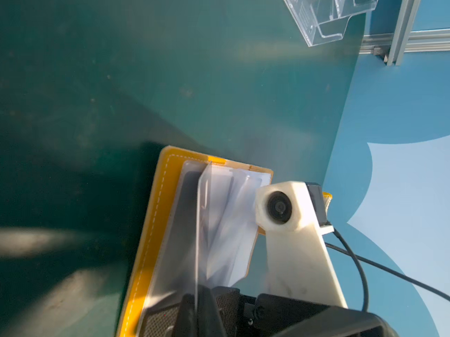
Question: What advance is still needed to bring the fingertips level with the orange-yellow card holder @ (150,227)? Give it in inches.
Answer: 0.9 inches

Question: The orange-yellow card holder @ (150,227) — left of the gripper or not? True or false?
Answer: true

